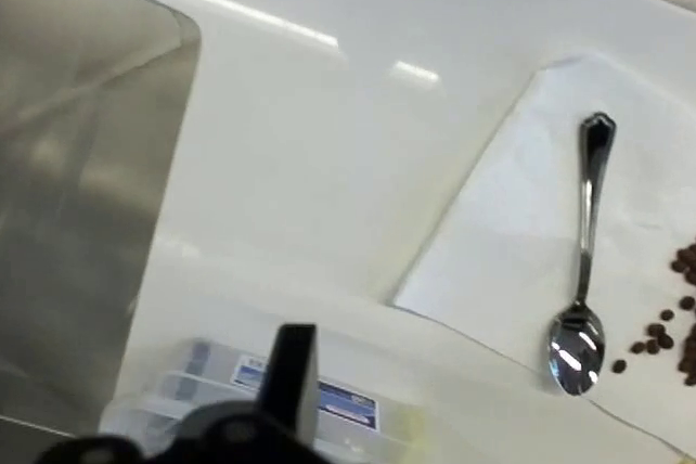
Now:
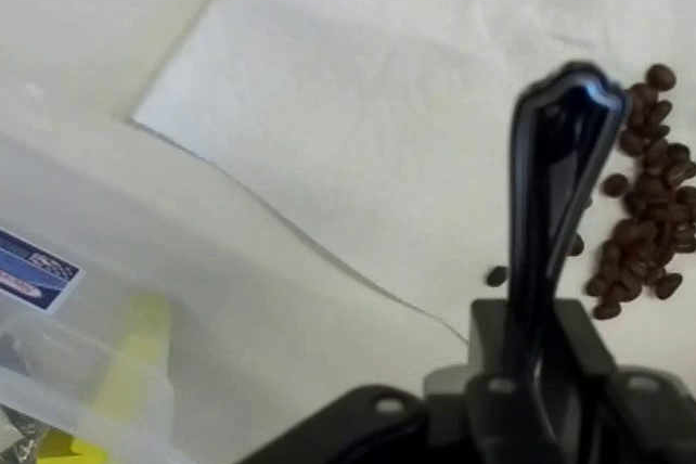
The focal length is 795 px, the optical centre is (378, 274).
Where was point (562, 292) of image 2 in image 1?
[662, 372]
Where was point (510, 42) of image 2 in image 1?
[612, 232]
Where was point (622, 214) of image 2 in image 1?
[695, 320]
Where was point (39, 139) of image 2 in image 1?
[342, 323]
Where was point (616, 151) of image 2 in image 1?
[684, 283]
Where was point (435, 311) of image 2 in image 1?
[585, 393]
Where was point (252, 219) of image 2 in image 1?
[466, 352]
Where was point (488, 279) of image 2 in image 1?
[614, 368]
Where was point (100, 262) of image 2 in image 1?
[377, 388]
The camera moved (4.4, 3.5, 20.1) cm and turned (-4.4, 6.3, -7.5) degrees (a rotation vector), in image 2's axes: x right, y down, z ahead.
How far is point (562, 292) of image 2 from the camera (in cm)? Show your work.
Match in image 1: (662, 372)
Lens distortion: small
Without the rotation = (662, 372) rotated by (4.4, -6.3, 7.5) degrees = (555, 338)
Parallax in y = 338 - 292 = 46 px
Pixels from centre = 338 - 274 = 64 px
Depth = (focal length * move down - pixels from centre * move ahead) / parallax = (795 * 3.5 - 64 * 20.1) / 46 = (2782.5 - 1286.4) / 46 = 1496.1 / 46 = 32.5 cm
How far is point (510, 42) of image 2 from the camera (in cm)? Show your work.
Match in image 1: (612, 232)
Lens distortion: small
Without the rotation = (612, 232) rotated by (4.4, -6.3, 7.5) degrees = (528, 197)
Parallax in y = 197 - 42 = 155 px
Pixels from centre = 197 - 274 = -77 px
Depth = (focal length * move down - pixels from centre * move ahead) / parallax = (795 * 3.5 - (-77) * 20.1) / 155 = (2782.5 - (-1547.7)) / 155 = 4330.2 / 155 = 27.9 cm
